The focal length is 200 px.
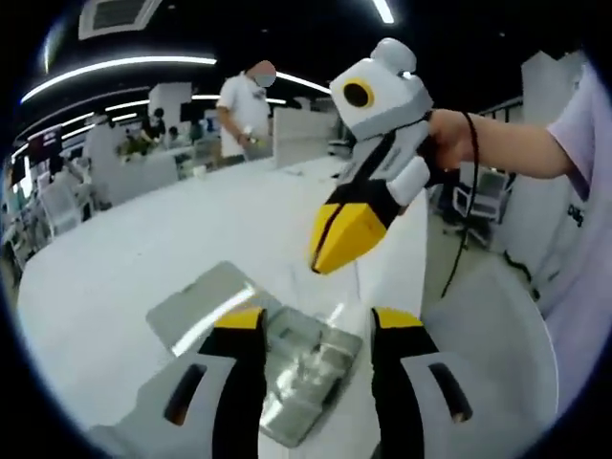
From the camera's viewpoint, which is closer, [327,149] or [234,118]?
[234,118]

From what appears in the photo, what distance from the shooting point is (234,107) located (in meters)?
1.274

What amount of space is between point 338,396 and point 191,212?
0.669 meters

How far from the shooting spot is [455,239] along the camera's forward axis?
199.5 centimetres

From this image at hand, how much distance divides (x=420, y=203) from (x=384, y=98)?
782 millimetres

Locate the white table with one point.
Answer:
(124, 249)

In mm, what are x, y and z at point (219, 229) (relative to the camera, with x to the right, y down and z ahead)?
(-265, 18, 525)

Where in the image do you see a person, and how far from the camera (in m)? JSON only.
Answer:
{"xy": [244, 96], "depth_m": 1.272}

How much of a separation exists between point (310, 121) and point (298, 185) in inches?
27.19

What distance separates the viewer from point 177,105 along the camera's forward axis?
3640 millimetres

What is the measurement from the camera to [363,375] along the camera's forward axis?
0.207 m

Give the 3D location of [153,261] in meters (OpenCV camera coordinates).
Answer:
(-0.385, 0.093, 0.367)

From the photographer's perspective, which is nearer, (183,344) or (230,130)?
(183,344)

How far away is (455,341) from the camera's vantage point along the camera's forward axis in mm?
191

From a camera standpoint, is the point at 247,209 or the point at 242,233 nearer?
the point at 242,233

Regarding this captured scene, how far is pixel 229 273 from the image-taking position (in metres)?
0.283

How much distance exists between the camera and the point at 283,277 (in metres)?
0.379

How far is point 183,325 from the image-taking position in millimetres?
193

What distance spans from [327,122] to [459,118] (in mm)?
1584
